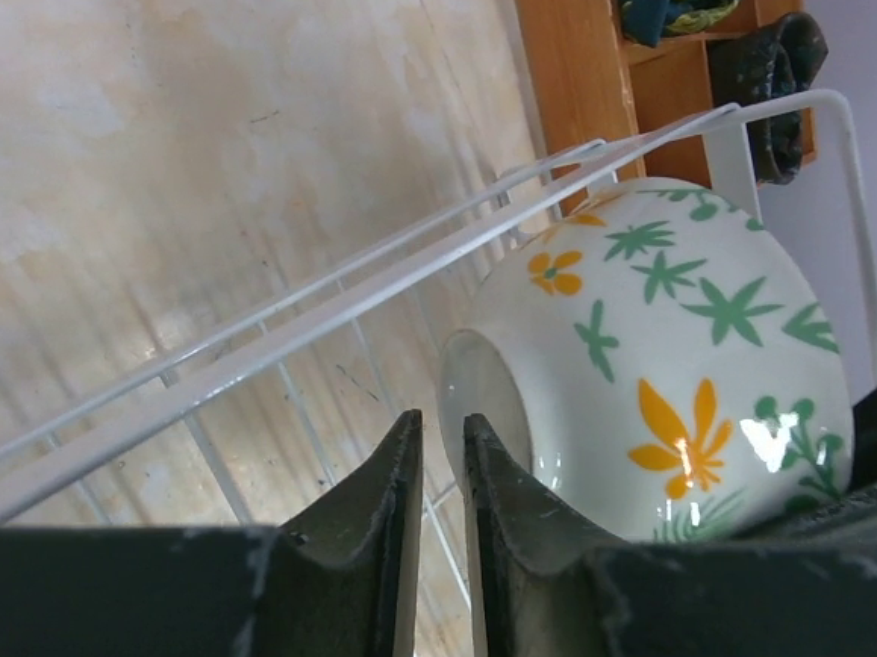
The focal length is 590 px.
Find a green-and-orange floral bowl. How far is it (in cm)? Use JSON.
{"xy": [647, 353], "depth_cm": 12.2}
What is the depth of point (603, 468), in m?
0.126
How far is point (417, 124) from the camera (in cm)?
24.5
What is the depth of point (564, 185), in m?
0.137
